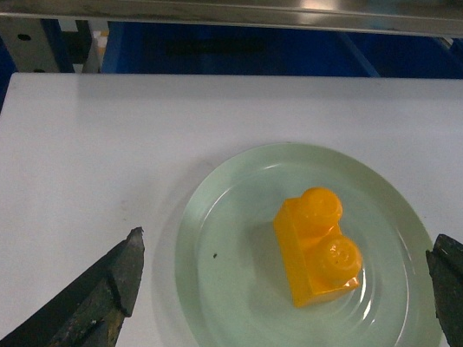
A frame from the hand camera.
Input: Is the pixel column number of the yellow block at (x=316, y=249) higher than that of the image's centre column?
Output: Yes.
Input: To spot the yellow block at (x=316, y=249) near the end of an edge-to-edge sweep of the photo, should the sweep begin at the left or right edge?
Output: Left.
